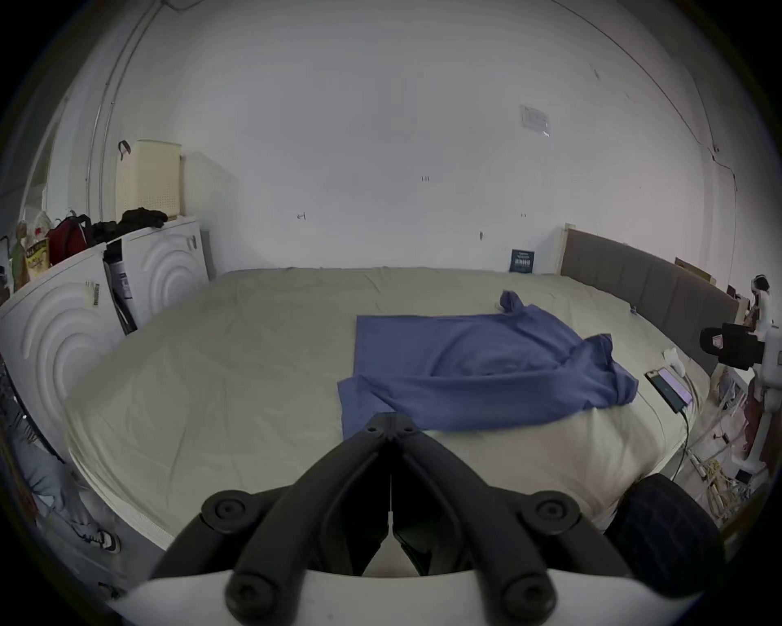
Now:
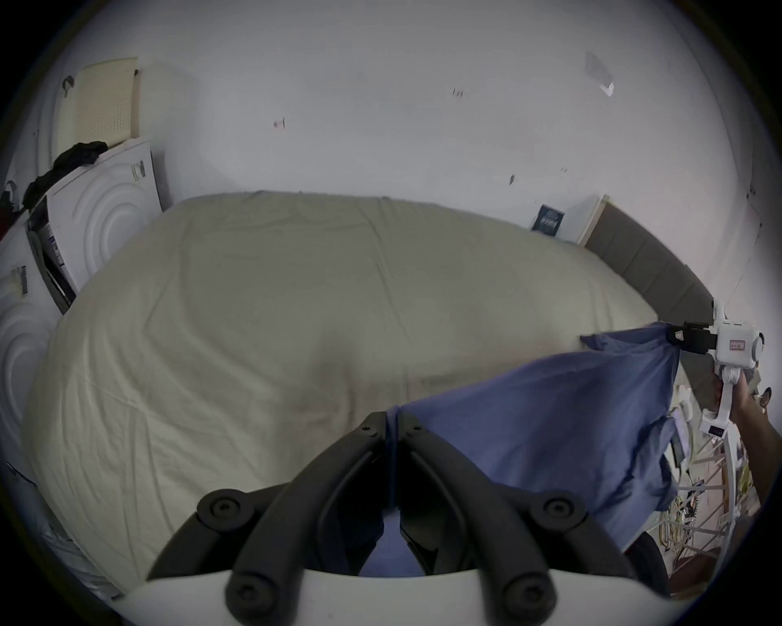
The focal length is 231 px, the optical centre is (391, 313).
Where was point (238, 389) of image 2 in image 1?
[294, 359]
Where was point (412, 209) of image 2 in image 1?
[404, 272]
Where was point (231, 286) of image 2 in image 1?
[284, 317]
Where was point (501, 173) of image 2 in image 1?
[471, 232]
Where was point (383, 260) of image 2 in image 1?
[381, 301]
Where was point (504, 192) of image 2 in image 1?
[477, 247]
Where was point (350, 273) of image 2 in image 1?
[360, 309]
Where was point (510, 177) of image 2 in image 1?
[478, 234]
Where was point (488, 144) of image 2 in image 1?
[455, 211]
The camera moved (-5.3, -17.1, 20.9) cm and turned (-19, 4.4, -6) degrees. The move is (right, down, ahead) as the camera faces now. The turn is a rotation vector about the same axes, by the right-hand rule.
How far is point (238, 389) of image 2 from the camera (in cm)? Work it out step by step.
Same point in image 1: (294, 359)
Lens distortion: too large to triangulate
Estimated depth ≈ 23.5 cm
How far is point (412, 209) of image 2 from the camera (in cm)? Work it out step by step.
Same point in image 1: (404, 272)
Lens distortion: too large to triangulate
Estimated depth ≈ 75.9 cm
